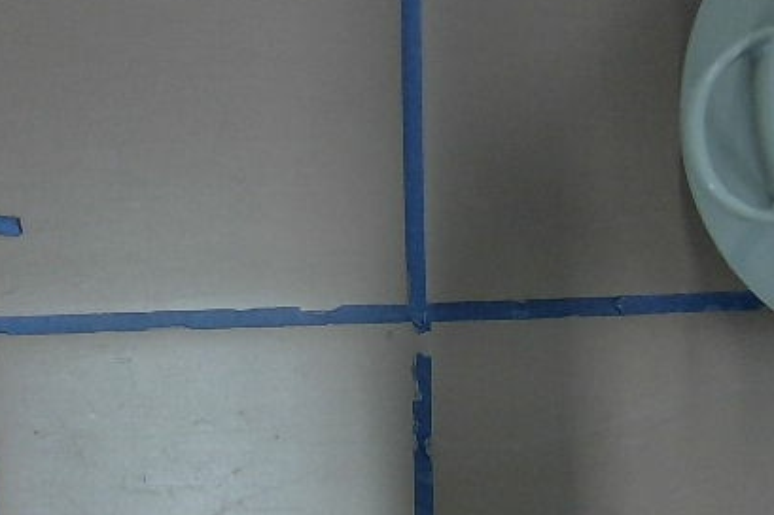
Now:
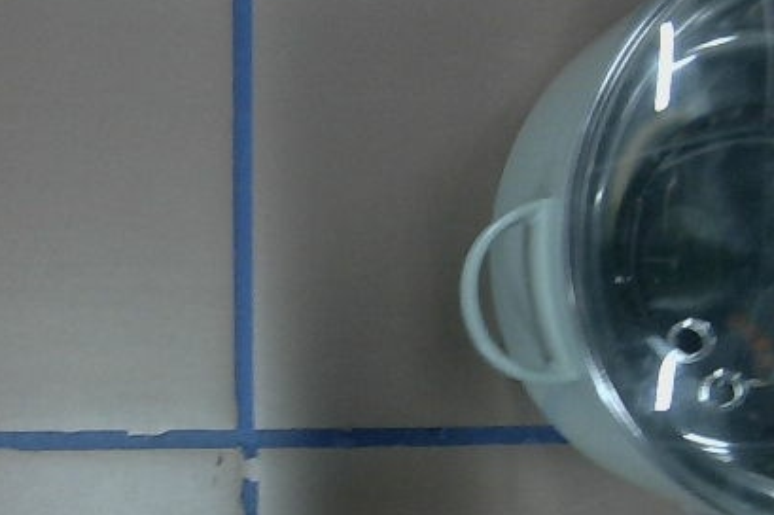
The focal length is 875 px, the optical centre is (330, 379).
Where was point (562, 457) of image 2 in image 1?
[744, 323]
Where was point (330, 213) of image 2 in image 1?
[504, 73]
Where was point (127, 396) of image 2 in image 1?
[299, 272]
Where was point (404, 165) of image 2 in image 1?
[582, 19]
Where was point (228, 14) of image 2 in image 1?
out of view
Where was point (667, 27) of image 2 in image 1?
out of view
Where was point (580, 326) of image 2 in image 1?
out of view
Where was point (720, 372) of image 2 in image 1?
out of view
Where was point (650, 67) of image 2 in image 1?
out of view
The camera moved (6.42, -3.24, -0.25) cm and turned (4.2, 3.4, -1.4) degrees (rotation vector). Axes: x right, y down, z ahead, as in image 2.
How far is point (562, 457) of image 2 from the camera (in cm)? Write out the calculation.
Match in image 1: (744, 323)
Lens distortion: small
Corrected for the turn = (744, 323) rotated by (-4.2, -3.4, 1.4) degrees = (682, 397)
Shift in x = 682 − 562 = 120 px
Pixels from centre = 682 − 330 = 352 px
Depth = (focal length × move right − pixels from centre × move ahead) / shift = (875 × 6.42 − 352 × (-0.25)) / 120 = (5617.5 − (-88)) / 120 = 5705.5 / 120 = 47.5 cm
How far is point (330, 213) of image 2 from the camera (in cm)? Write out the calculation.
Match in image 1: (504, 73)
Lens distortion: small
Corrected for the turn = (504, 73) rotated by (-4.2, -3.4, 1.4) degrees = (454, 150)
Shift in x = 454 − 330 = 124 px
Pixels from centre = 454 − 330 = 124 px
Depth = (focal length × move right − pixels from centre × move ahead) / shift = (875 × 6.42 − 124 × (-0.25)) / 124 = (5617.5 − (-31)) / 124 = 5648.5 / 124 = 45.6 cm
